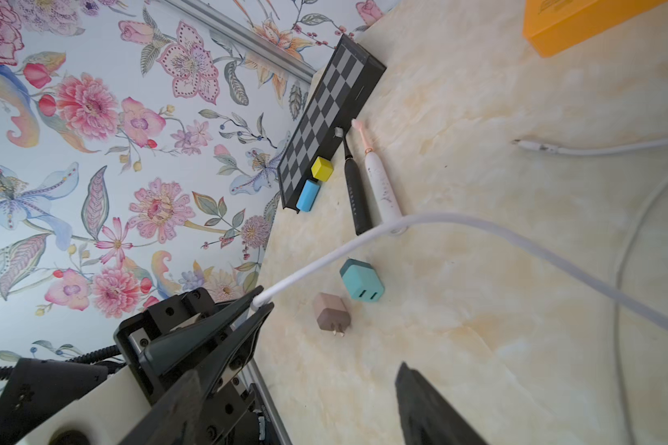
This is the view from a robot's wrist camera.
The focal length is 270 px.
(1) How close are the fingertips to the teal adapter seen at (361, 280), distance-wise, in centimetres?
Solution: 24.1
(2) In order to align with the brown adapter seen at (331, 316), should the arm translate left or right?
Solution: right
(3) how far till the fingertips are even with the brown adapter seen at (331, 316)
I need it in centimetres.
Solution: 21.9
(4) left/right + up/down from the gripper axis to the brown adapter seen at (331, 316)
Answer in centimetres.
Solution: right 3.9, down 16.8
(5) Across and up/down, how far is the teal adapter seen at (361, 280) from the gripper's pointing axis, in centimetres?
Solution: right 7.0, down 10.4
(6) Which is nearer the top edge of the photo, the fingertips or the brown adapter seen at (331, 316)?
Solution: the brown adapter seen at (331, 316)
